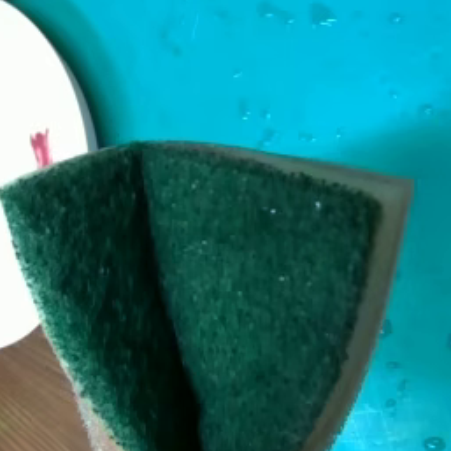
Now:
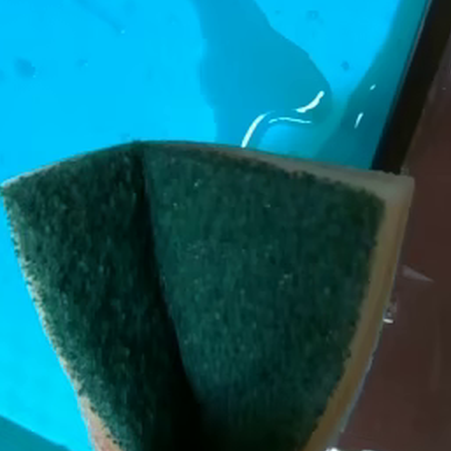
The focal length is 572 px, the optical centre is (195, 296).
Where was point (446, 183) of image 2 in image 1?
out of view
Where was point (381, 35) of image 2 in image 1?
out of view
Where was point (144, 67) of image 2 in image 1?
out of view
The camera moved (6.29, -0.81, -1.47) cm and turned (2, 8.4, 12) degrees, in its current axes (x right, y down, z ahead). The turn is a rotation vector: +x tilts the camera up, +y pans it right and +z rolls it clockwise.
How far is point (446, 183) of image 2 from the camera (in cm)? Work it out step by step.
Same point in image 1: out of view, so can't triangulate
Depth: about 18.6 cm
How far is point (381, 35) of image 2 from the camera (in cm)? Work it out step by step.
Same point in image 1: out of view, so can't triangulate
Depth: about 18.3 cm
